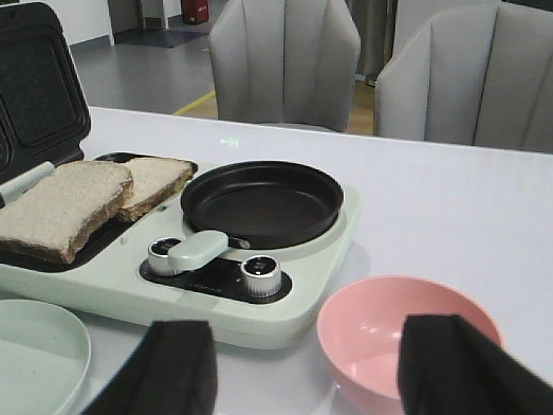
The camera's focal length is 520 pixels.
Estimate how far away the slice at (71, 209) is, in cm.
49.0
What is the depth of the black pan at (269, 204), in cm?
52.0
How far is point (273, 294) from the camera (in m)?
0.414
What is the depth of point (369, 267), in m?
0.554
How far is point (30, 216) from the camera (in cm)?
48.3
